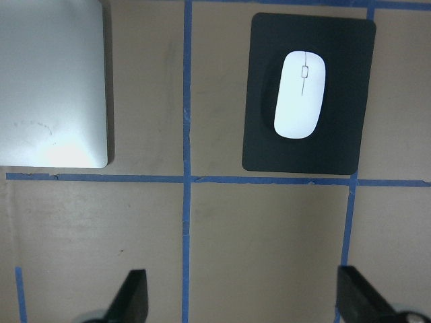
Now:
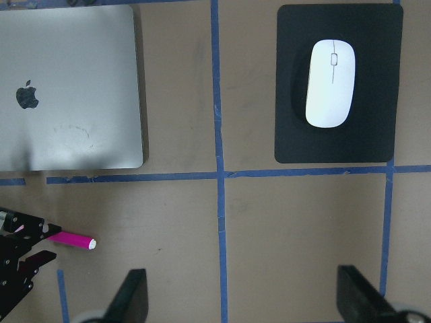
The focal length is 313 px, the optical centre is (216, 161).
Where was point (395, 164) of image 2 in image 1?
[358, 177]
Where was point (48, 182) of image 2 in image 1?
[7, 178]
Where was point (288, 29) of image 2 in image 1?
[262, 38]
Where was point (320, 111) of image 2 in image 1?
[289, 122]
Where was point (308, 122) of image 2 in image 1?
[276, 132]
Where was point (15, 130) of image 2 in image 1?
out of view
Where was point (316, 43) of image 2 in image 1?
[289, 54]
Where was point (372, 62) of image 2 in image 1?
[343, 76]
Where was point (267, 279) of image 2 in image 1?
[228, 283]
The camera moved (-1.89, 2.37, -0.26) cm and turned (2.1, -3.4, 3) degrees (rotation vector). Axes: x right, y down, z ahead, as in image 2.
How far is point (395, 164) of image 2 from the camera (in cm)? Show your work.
Match in image 1: (358, 177)
Lens distortion: small
Without the rotation = (358, 177) rotated by (-2.1, 3.4, -3) degrees = (382, 181)
Disparity in y = 181 − 164 = 17 px
Pixels from centre = 181 − 161 = 20 px
Depth = (focal length × move down − pixels from centre × move ahead) / disparity = (313 × 2.37 − 20 × (-0.26)) / 17 = (741.81 − (-5.2)) / 17 = 747.01 / 17 = 43.9 cm
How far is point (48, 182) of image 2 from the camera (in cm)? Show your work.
Match in image 1: (7, 178)
Lens distortion: small
Without the rotation = (7, 178) rotated by (-2.1, 3.4, -3) degrees = (34, 199)
Disparity in y = 199 − 182 = 17 px
Pixels from centre = 199 − 161 = 38 px
Depth = (focal length × move down − pixels from centre × move ahead) / disparity = (313 × 2.37 − 38 × (-0.26)) / 17 = (741.81 − (-9.88)) / 17 = 751.69 / 17 = 44.2 cm
